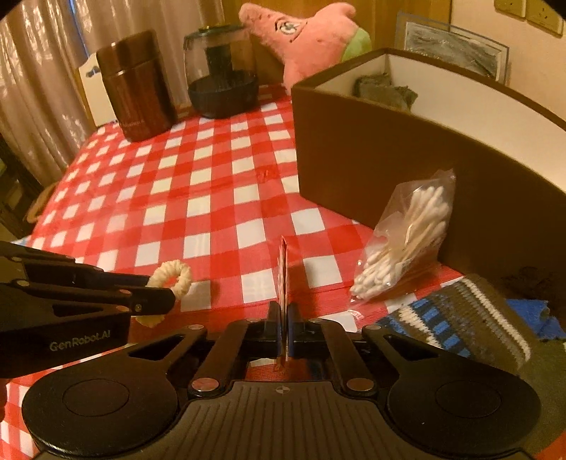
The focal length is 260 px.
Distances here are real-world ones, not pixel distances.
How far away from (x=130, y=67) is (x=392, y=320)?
1.550 ft

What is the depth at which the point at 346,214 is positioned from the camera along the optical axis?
0.788 ft

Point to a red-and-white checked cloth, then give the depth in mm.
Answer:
[212, 198], 281 mm

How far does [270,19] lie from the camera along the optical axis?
0.330 meters

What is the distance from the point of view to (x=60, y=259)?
12.7cm

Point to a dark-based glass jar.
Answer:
(222, 78)

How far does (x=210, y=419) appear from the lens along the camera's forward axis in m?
0.044

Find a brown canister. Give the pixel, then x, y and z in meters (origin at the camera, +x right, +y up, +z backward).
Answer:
(136,82), at (-0.236, 0.260, -0.318)

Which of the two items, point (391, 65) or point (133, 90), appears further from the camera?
point (133, 90)

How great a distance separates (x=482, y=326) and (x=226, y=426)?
0.169m

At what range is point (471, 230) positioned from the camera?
0.519 feet

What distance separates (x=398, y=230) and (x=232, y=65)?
36.5 centimetres

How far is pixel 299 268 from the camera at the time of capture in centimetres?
21.7

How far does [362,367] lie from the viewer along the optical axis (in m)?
0.063

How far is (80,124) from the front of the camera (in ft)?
3.586

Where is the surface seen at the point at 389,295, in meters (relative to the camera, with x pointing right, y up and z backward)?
(0.083, -0.039, -0.192)

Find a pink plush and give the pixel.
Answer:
(304, 39)

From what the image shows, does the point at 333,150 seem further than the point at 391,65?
No

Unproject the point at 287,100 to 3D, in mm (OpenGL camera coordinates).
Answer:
(9, 256, -420)

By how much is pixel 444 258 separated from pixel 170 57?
1412 millimetres

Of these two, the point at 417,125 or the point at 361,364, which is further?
the point at 417,125

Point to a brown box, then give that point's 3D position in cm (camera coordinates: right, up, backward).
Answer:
(372,142), at (6.2, 7.1, -16.6)
